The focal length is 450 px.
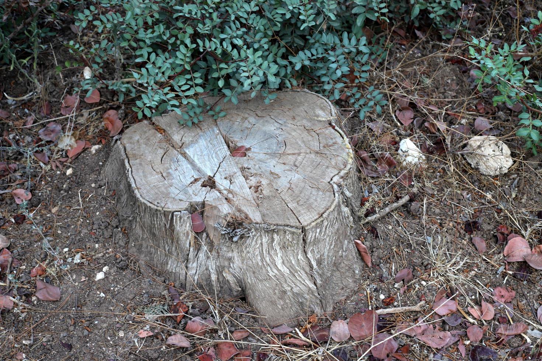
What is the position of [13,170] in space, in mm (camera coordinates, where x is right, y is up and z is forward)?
(-1613, 66, 2795)

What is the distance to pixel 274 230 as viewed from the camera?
207 cm

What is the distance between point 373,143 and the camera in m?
2.82

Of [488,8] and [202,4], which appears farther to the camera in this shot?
[488,8]

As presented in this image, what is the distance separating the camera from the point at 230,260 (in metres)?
2.20

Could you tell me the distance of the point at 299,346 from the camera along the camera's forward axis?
2.19 m

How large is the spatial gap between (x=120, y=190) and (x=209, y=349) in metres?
1.02

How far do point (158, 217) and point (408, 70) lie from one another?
2051mm

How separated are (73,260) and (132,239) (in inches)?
13.4

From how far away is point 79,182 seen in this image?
2.74 meters

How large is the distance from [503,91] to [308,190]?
1401 millimetres

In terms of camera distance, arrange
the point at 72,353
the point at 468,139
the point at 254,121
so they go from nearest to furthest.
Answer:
the point at 72,353 → the point at 254,121 → the point at 468,139

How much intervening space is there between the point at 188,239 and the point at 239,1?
1303mm

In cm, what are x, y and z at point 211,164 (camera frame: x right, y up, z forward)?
(-31, 8, 228)

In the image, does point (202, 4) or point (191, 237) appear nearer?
point (191, 237)

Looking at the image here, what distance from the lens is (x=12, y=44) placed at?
298 centimetres

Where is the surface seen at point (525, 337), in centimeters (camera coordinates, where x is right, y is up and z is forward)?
(131, -81, 229)

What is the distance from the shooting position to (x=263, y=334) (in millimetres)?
2230

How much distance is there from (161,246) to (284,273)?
2.14ft

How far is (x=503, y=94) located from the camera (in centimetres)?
267

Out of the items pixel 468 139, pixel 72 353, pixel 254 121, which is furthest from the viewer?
pixel 468 139

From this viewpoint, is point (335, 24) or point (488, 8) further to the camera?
point (488, 8)

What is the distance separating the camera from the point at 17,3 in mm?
2650
